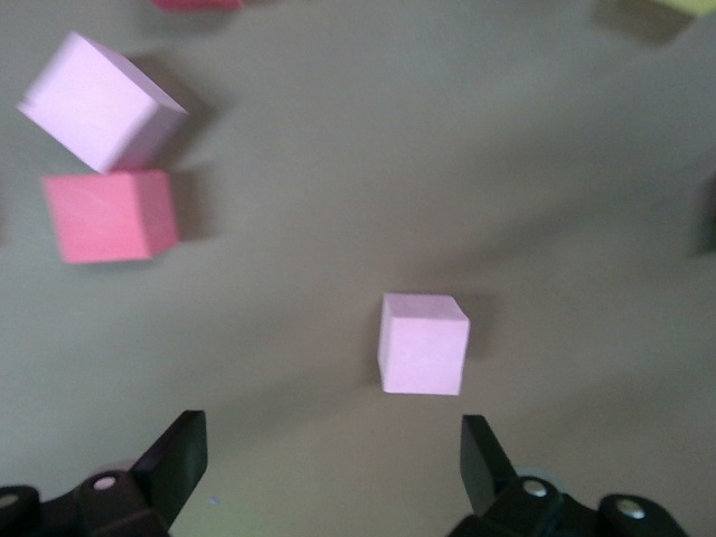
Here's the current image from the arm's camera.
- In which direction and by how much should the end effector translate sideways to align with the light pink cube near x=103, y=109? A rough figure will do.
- 16 cm to the left
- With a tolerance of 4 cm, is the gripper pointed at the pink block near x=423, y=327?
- no
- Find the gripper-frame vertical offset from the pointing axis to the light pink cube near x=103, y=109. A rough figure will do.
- 16 cm up
